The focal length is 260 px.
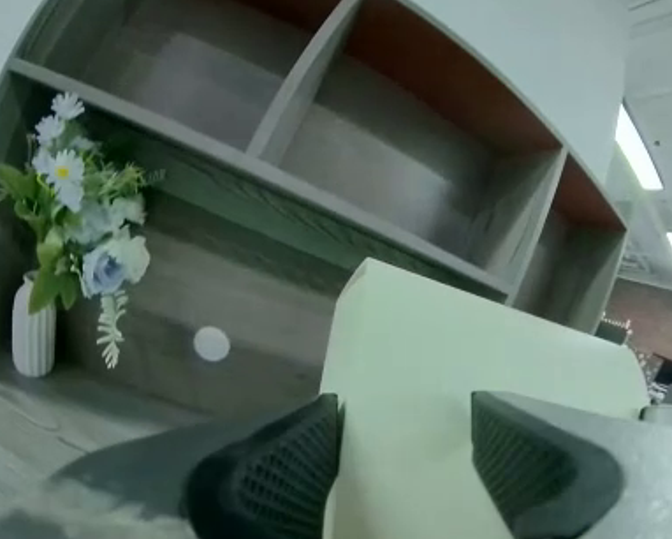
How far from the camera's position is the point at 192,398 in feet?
1.184

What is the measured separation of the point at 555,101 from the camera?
0.361 metres

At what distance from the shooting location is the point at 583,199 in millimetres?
315

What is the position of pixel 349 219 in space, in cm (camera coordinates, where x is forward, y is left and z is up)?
(22.3, -1.0, 4.2)

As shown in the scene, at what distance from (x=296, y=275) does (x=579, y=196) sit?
47.0cm

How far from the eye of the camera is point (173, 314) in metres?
0.338

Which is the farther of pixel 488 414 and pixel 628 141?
pixel 628 141

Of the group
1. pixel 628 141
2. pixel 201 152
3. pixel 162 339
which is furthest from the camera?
pixel 628 141

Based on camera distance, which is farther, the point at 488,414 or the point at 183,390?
the point at 183,390

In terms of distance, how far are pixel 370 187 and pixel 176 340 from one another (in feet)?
1.095

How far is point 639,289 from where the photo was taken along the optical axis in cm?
265.2

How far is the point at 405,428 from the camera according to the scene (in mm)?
91

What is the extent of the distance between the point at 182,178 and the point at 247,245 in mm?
112

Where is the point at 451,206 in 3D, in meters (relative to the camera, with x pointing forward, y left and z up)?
(0.372, -0.174, 0.097)

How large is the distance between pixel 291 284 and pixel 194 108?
255mm

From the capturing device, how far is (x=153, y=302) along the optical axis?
331mm

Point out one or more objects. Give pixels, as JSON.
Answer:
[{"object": "board", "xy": [426, 508]}]

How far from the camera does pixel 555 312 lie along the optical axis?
15.95 inches
